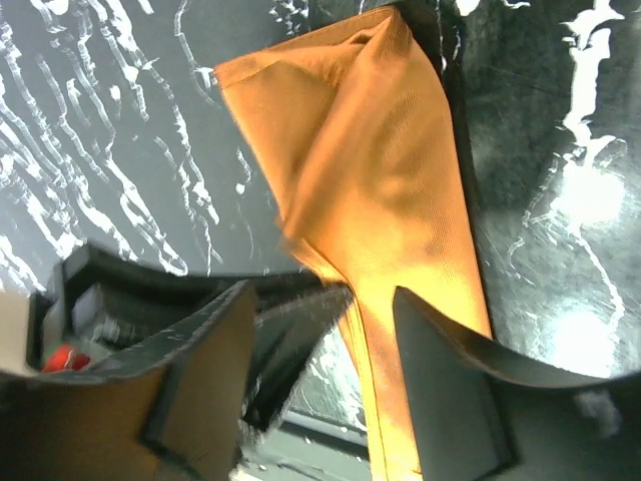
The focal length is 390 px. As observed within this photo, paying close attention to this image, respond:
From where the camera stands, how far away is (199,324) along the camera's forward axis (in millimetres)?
103

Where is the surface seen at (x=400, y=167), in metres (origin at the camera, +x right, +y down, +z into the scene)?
(0.028, -0.029, 0.148)

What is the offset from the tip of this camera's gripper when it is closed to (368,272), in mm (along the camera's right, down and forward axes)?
(22, -7, 36)

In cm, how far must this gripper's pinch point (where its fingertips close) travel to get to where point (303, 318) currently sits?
4.0

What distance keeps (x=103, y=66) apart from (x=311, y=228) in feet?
0.505

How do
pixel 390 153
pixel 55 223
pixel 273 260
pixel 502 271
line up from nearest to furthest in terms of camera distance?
pixel 390 153, pixel 502 271, pixel 273 260, pixel 55 223

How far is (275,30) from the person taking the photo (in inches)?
6.17

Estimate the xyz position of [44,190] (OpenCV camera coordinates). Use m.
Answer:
(-0.232, -0.045, 0.321)

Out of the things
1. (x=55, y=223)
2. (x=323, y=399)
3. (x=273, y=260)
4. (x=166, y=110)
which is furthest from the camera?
(x=55, y=223)

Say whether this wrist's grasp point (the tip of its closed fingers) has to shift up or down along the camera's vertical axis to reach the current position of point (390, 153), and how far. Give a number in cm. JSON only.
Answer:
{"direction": "up", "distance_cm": 5.3}

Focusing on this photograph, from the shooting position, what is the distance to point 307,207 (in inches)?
6.24

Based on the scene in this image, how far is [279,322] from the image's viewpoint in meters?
0.176

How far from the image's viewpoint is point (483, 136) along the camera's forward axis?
143 millimetres

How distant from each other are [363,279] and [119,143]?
0.572ft

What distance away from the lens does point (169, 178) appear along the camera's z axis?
0.238 m

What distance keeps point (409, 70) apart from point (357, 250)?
0.079m

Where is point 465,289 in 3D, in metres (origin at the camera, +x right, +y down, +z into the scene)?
(0.062, 0.019, 0.172)

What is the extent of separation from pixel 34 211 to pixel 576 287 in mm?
416

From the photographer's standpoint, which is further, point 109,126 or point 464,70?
point 109,126

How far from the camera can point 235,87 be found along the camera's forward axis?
0.149m

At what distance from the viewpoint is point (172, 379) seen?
0.237ft

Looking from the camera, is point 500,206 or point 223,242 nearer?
point 500,206

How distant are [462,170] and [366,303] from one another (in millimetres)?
81

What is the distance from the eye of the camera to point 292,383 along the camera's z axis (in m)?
0.188

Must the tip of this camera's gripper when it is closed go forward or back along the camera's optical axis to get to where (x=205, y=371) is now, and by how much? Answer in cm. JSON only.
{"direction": "back", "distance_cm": 5.8}

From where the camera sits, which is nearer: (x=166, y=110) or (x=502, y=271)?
(x=502, y=271)

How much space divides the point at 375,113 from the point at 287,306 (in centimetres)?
9.0
